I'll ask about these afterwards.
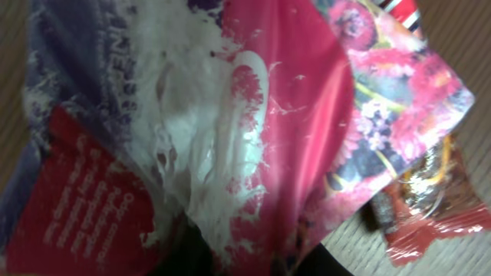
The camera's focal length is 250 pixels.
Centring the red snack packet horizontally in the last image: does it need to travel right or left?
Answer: Left
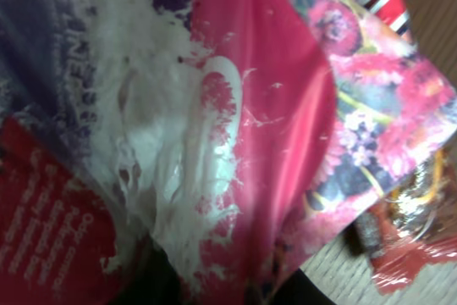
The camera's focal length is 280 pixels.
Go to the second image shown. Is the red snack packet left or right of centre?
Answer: Right
